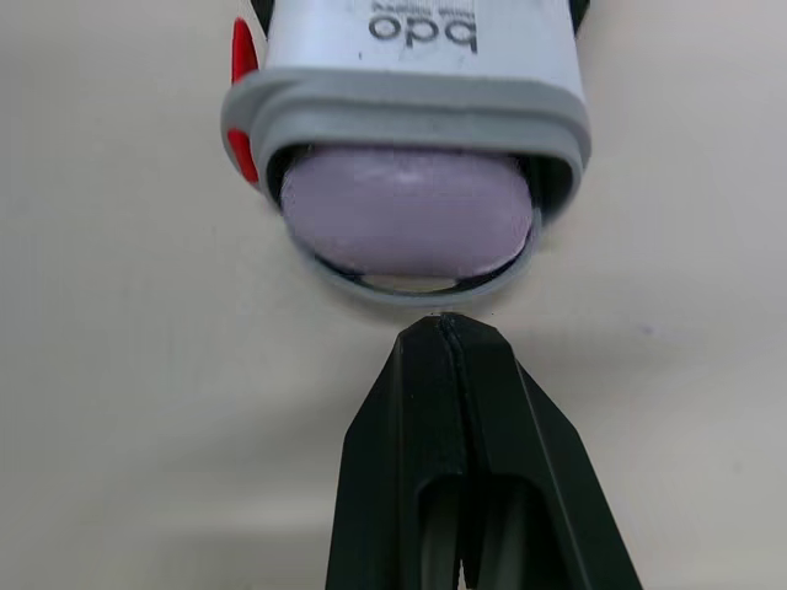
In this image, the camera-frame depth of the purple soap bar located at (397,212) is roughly 9cm.
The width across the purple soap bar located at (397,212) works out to 2cm.
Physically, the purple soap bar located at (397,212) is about 5cm in length.
